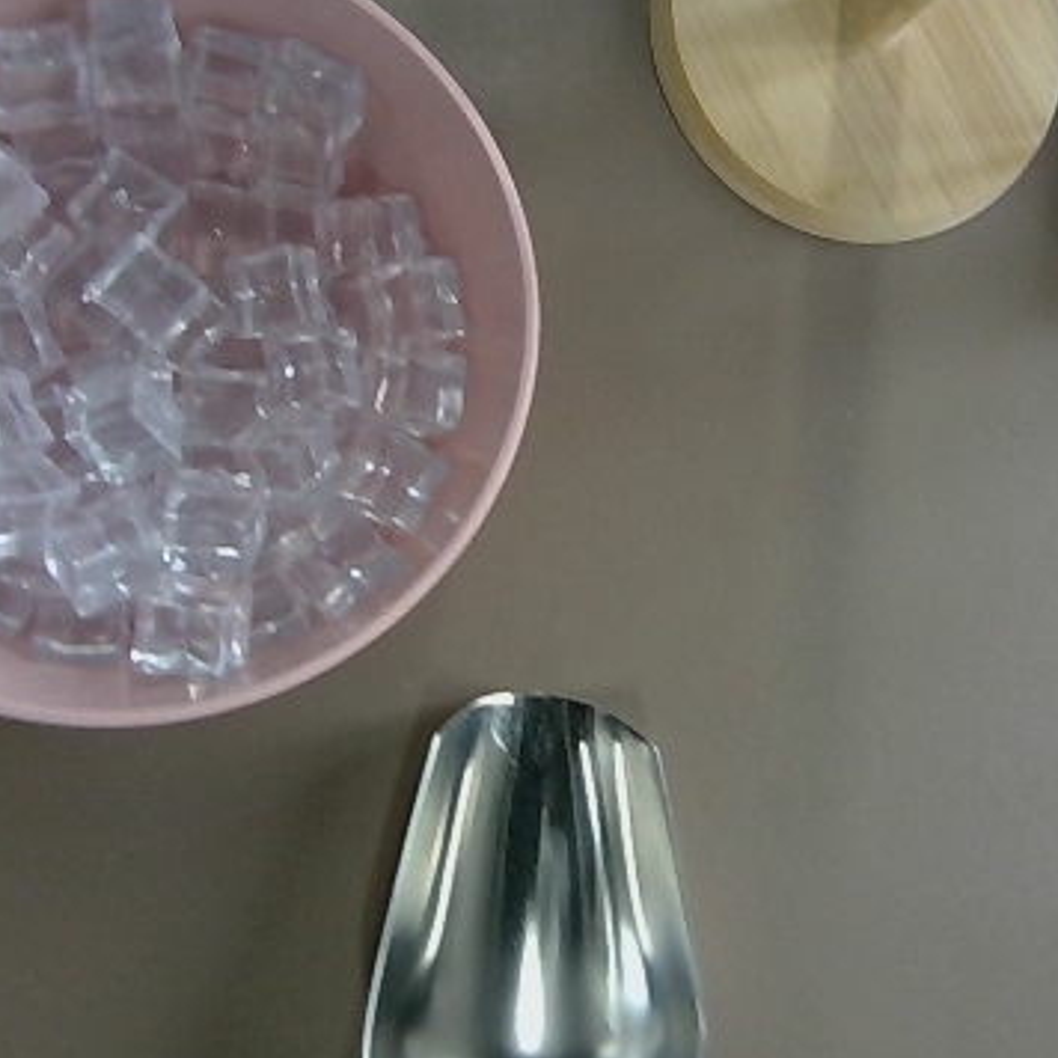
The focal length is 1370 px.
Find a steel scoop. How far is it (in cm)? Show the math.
Location: (536, 1026)
Endpoints: (387, 925), (685, 925)
Size in the image = 685 - 387 = 298 px
Real size ≈ 8.8 cm
Depth = focal length · real size / size in the image = 1370 · 8.8 / 298 = 40.5 cm
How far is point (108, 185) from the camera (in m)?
0.380
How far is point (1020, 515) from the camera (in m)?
0.478
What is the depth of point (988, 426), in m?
0.479
